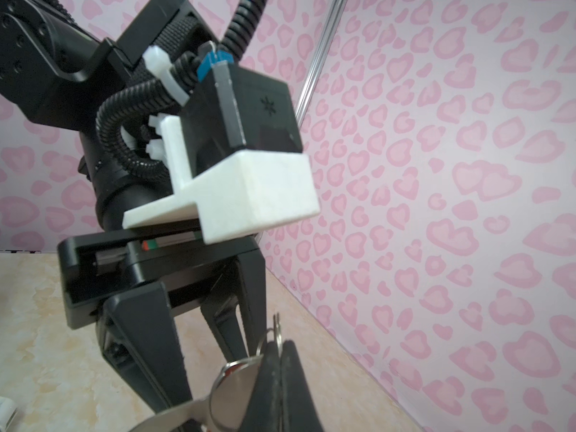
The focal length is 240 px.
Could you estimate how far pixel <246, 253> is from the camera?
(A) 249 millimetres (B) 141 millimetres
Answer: B
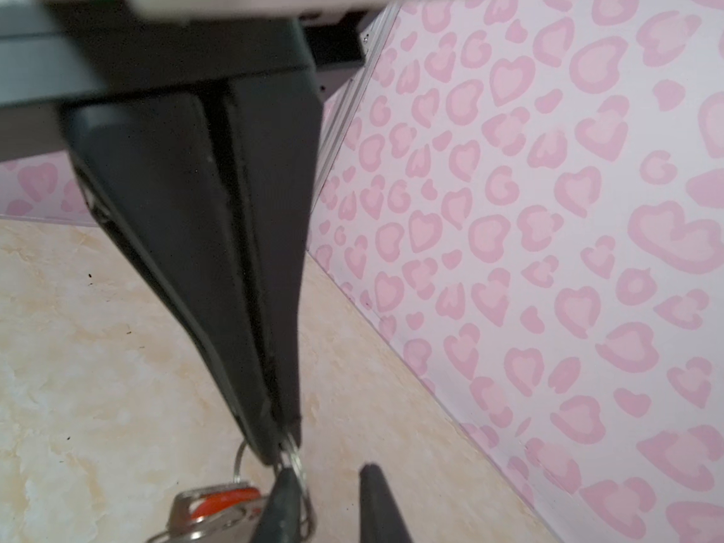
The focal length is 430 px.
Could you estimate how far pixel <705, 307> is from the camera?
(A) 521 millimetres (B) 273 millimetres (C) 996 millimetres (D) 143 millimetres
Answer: A
